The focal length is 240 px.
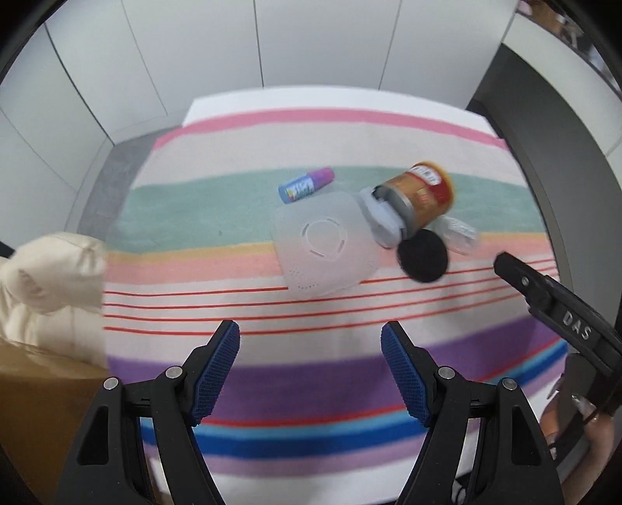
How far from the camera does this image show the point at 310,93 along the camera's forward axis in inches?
11.55

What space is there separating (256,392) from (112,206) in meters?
1.040

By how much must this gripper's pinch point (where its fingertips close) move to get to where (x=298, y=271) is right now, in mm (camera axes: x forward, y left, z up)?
(54, 8, 28)

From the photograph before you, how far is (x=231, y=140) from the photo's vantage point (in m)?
0.254

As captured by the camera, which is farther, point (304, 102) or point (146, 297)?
point (304, 102)

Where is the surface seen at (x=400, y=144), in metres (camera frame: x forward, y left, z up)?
(0.262, -0.116, 0.150)

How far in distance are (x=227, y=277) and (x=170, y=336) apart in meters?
0.078

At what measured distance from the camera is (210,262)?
20.5 cm

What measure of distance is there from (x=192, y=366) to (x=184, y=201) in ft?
0.665

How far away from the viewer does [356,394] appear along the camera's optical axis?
0.174m

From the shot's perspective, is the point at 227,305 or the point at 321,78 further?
the point at 321,78

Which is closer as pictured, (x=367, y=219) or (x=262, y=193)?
(x=367, y=219)

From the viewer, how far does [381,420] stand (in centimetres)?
16.6

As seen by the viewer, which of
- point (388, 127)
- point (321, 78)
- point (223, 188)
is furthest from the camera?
point (321, 78)

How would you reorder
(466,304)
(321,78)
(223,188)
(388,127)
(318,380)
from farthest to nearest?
(321,78)
(388,127)
(223,188)
(466,304)
(318,380)

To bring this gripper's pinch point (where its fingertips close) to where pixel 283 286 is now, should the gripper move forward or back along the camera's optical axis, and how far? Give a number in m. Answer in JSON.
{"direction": "forward", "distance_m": 0.071}

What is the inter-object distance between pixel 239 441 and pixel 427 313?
20.3cm

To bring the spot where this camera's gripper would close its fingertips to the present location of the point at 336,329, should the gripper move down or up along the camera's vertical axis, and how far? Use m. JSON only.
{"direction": "down", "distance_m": 0.021}

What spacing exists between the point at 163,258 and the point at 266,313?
0.117 meters

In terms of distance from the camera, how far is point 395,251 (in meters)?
0.215

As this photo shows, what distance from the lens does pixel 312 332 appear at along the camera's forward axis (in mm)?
190

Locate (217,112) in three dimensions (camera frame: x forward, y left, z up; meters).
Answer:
(0.276, 0.131, 0.215)

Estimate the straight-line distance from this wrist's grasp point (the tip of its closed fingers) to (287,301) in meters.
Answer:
0.069

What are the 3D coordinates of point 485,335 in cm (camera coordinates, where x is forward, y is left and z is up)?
(19.0, -18.2, -7.6)

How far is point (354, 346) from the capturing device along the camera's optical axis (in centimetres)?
18.7

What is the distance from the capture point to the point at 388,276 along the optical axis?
0.207 m

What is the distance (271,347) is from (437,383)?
0.466 feet
